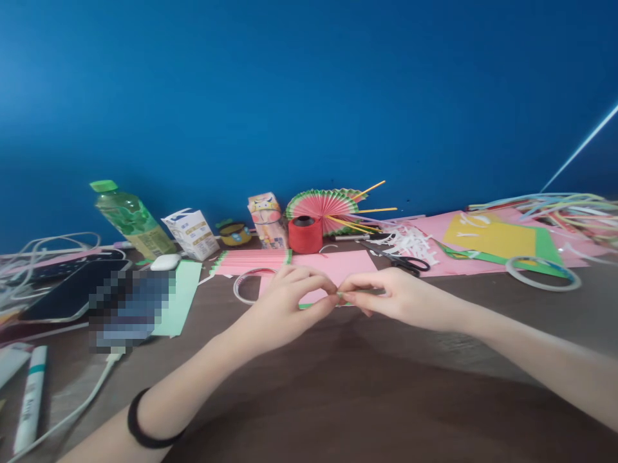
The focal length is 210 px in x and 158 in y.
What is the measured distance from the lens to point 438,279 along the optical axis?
1.166 feet

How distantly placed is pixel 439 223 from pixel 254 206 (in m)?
0.429

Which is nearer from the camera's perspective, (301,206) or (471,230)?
(301,206)

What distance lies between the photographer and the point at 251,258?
0.403 m

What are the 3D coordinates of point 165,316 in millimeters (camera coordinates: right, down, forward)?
(-214, 169, 296)

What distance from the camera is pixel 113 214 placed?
333 millimetres

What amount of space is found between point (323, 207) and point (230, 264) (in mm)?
235

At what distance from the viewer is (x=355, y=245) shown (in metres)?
0.445

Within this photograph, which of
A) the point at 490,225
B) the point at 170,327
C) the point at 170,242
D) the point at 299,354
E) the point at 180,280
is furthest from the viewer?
the point at 490,225

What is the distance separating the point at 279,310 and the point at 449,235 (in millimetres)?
438

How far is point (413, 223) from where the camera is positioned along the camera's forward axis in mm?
508

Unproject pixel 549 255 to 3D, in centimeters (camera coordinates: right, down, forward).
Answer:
(44.3, 5.9, 39.5)

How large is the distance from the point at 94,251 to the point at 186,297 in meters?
0.316

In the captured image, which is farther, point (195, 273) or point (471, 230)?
point (471, 230)

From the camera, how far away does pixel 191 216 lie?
1.189 ft

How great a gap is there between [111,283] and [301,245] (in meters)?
0.334

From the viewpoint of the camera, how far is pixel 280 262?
39.4 centimetres

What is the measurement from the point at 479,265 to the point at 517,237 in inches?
5.90

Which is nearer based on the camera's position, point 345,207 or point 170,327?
point 170,327

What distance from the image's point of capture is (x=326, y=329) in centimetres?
27.1

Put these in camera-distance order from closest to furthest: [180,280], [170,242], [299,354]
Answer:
[299,354] → [180,280] → [170,242]

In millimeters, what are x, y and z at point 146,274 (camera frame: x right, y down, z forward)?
(-323, 113, 397)

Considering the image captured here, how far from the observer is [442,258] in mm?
397
